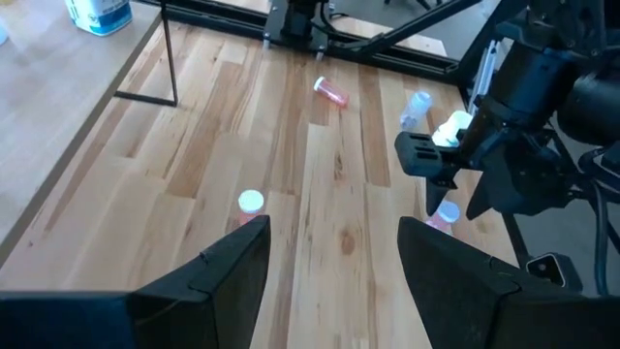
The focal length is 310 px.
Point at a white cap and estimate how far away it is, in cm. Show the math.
Position in the image: (250, 198)
Edges: (238, 202), (263, 202)
Apparent size = 263 - 238 = 25 px
Physical size: about 2.6 cm
Depth = focal length * physical size / apparent size = 310 * 2.6 / 25 = 32.2 cm
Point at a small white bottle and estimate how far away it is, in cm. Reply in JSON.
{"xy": [420, 102], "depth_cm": 51.2}
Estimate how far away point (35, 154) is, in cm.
21.8
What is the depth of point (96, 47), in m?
0.295
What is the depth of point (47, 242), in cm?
32.1
